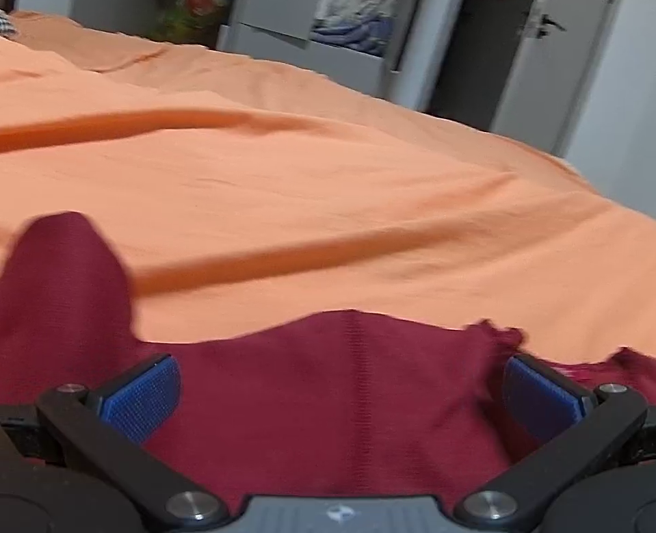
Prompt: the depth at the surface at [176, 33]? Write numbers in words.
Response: Nine feet.

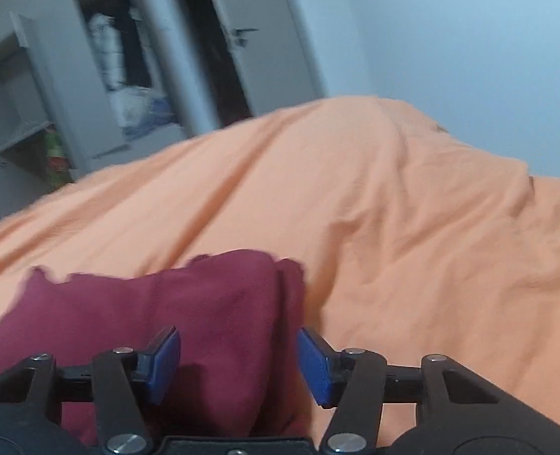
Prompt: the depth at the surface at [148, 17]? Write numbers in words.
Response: Eight feet.

